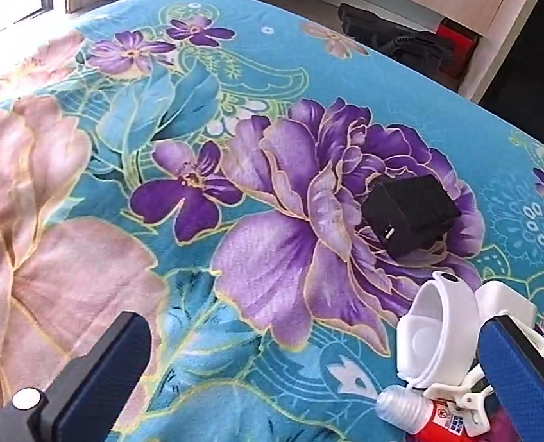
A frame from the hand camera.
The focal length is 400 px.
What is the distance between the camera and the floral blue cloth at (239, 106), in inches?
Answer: 11.1 in
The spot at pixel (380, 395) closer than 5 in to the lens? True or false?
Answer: false
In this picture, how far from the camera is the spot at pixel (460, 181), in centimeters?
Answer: 28.0 cm
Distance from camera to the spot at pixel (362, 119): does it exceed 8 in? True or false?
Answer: true
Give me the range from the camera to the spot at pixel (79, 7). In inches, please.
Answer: 45.7 in
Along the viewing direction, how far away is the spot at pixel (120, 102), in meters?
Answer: 0.259 m
